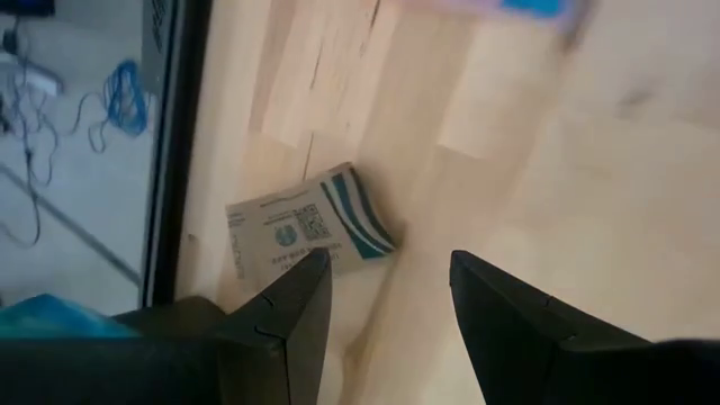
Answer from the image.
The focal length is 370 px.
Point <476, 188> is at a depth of 184 millimeters.
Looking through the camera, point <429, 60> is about 185 millimeters away.
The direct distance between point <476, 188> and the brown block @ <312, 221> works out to 93 millimeters.
